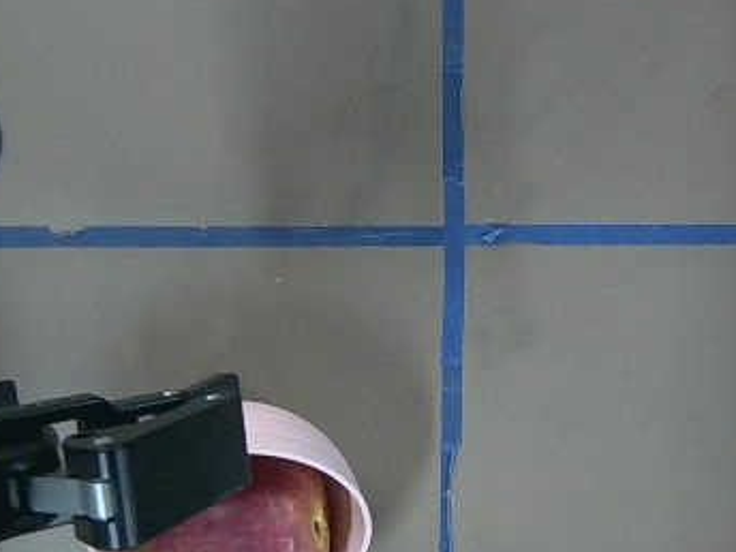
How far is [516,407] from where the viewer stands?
18.94 inches

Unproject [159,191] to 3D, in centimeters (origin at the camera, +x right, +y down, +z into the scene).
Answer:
(-9.8, -3.9, 47.7)

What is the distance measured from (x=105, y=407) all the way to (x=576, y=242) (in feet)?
0.825

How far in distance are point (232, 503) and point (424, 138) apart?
0.191 meters

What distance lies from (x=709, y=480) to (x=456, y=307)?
0.505 feet

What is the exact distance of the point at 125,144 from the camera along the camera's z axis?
476 millimetres

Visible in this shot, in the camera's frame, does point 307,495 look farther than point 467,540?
No

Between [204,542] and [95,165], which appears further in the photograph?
[95,165]

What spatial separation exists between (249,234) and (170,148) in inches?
2.11

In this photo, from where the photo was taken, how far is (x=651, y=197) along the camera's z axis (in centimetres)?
47.5

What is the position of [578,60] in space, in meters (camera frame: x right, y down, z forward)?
(0.099, -0.101, 0.472)

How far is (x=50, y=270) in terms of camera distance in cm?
47.9

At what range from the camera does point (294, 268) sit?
47.8cm

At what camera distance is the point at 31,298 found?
0.480m

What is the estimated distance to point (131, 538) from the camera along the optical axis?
260mm

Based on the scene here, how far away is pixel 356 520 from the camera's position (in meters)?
0.424

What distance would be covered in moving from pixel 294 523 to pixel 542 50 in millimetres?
245

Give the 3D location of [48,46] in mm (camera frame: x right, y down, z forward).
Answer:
(-146, -105, 474)

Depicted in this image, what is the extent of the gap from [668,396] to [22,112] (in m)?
0.335

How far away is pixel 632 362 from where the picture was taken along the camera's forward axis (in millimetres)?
479
